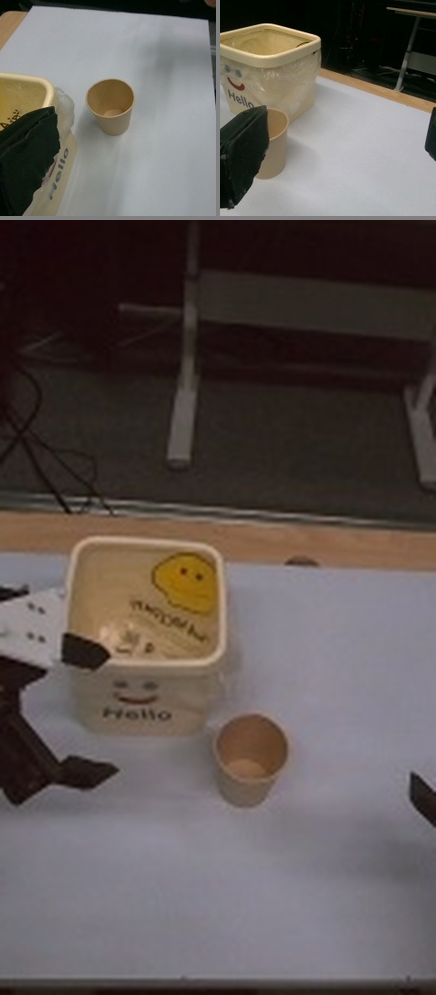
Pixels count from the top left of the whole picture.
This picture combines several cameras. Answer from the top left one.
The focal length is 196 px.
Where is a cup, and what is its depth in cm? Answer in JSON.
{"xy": [110, 106], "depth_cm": 36.9}
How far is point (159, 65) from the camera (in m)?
0.440
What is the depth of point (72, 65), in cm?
44.1
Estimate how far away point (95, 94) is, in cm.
32.6
